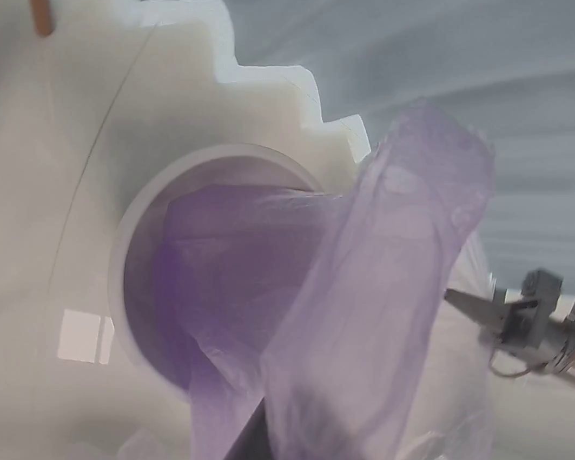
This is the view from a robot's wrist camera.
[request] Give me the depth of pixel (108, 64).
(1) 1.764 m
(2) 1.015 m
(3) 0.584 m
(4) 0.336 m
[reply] (4) 0.336 m
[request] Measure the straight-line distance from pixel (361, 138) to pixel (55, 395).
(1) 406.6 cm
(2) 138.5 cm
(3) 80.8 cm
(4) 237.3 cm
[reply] (3) 80.8 cm
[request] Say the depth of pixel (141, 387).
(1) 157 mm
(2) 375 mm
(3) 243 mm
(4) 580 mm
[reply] (2) 375 mm
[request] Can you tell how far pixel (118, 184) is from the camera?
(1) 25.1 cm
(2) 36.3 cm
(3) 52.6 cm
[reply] (2) 36.3 cm
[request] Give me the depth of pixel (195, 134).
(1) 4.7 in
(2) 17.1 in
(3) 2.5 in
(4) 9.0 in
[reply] (2) 17.1 in
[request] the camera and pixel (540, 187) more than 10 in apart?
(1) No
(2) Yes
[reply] (2) Yes
